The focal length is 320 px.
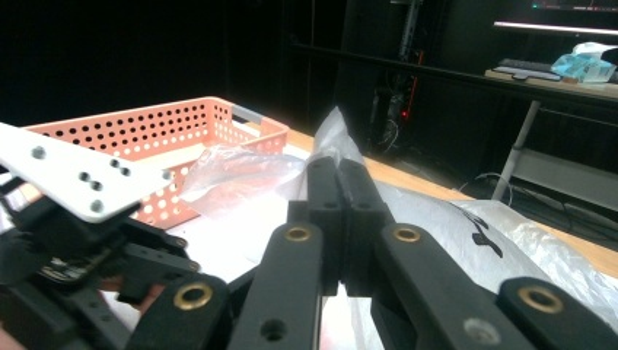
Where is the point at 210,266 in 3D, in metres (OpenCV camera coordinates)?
(-0.098, 0.092, 0.318)

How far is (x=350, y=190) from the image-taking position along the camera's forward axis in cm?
9.0

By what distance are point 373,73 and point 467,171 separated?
0.76 m

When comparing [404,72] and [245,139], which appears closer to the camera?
[245,139]

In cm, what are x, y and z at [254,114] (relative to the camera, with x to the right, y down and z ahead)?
(-8.2, -9.1, 48.0)

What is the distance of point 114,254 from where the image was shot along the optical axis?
0.617 ft

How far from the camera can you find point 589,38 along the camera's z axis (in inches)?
46.82

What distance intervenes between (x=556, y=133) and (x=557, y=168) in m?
0.17

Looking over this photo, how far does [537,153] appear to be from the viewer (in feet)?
4.76

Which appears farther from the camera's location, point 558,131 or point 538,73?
point 558,131

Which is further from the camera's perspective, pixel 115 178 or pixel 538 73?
pixel 538 73

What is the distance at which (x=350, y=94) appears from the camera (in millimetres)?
1668

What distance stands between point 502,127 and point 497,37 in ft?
1.53

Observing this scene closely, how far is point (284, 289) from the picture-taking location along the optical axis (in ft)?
0.18

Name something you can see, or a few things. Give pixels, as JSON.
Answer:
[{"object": "bag", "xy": [331, 131]}]

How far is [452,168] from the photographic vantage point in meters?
1.86

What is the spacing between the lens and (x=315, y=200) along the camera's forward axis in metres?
0.09

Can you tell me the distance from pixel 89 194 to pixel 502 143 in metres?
1.81
